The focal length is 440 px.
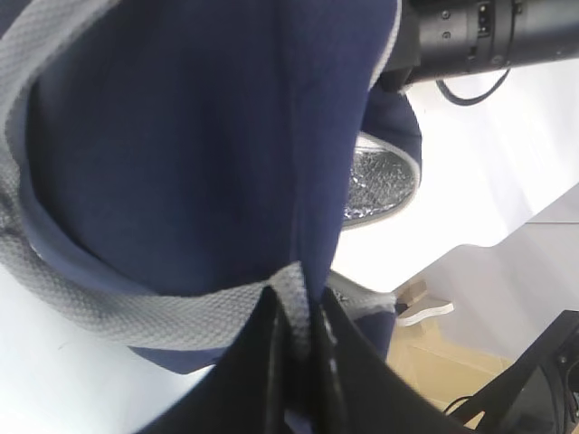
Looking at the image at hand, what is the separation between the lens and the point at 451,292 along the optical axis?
138.6 centimetres

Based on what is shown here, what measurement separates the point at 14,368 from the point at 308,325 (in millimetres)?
204

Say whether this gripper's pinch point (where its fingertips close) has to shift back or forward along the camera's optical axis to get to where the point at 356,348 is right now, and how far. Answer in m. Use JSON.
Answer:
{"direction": "back", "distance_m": 0.034}

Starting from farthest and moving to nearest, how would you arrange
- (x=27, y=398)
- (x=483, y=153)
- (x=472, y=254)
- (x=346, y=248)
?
1. (x=472, y=254)
2. (x=483, y=153)
3. (x=346, y=248)
4. (x=27, y=398)

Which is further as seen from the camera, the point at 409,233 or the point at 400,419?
the point at 409,233

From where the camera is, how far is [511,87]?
18.96 inches

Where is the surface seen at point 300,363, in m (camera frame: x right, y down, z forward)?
(0.003, 0.036, 0.099)

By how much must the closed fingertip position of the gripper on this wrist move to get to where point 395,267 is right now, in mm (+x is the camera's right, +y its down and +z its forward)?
(89, 21, 262)

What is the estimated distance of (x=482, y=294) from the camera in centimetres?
128.6

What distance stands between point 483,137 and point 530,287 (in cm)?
85.8

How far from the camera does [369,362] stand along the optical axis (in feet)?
0.27

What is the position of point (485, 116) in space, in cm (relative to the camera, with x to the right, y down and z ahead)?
(19.9, -8.7, 45.6)

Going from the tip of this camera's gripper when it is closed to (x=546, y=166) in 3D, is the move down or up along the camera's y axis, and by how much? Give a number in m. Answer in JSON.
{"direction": "up", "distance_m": 0.076}

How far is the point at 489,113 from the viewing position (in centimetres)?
45.9

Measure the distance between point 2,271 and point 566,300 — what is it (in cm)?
119.4

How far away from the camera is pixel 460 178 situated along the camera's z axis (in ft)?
1.42

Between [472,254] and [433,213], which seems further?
[472,254]

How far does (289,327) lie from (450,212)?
0.36 m

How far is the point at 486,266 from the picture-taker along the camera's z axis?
1.23 m

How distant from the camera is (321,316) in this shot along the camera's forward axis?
0.10m

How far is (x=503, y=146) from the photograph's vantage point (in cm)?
47.1

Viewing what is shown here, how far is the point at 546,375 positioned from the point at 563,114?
310 millimetres

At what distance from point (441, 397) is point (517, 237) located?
74.3 centimetres

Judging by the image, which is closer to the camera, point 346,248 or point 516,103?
point 346,248

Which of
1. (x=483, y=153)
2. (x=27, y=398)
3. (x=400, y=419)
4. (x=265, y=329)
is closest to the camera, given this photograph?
(x=400, y=419)

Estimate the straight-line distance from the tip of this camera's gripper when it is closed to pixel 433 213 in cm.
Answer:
31.9

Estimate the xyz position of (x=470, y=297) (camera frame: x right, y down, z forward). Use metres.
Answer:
(0.538, 0.283, 1.328)
